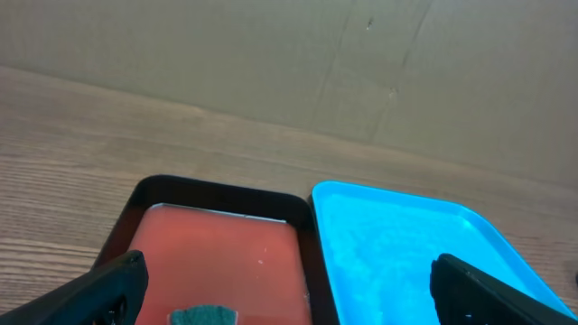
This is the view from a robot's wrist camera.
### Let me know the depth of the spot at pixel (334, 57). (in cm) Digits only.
55.1

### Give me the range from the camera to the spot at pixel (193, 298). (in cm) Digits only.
25.0

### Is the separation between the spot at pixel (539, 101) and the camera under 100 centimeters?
yes

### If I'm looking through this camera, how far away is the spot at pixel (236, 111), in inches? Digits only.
23.1

